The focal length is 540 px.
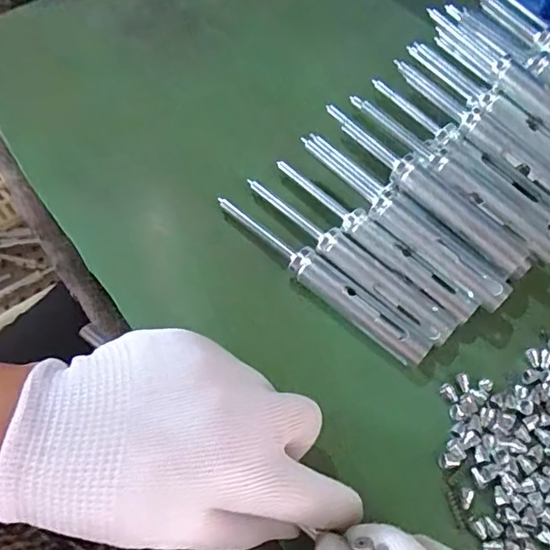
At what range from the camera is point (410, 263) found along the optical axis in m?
0.296

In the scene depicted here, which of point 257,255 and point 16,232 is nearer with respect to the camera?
point 257,255

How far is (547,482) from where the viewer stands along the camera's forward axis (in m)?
0.253

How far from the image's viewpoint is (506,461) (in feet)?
0.846

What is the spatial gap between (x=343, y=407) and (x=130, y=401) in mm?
114

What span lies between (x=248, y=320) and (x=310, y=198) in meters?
0.093

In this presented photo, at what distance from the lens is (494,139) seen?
0.314 m

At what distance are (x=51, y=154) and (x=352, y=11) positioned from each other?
0.235 m

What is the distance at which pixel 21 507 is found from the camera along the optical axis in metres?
0.198

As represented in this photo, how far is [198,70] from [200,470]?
0.290 metres

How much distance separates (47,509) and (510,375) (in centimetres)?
22.3

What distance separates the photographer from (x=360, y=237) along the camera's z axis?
303 mm

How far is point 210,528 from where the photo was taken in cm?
21.7

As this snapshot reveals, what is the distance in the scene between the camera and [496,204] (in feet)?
0.960

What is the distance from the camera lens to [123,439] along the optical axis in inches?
7.86

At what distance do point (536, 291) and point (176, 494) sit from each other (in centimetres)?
22.5

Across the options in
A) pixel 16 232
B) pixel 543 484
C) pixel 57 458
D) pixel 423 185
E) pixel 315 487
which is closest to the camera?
pixel 57 458

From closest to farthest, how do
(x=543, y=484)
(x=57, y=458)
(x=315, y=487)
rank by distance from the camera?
(x=57, y=458) → (x=315, y=487) → (x=543, y=484)

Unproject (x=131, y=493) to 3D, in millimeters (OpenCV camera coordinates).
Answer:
(-51, 78, 196)

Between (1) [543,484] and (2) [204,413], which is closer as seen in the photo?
(2) [204,413]

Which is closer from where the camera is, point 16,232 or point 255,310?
point 255,310

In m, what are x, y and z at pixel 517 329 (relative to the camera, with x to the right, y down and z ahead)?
(0.137, 0.031, 0.292)

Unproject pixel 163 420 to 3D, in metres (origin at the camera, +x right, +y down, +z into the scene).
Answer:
(-0.041, 0.054, 0.202)
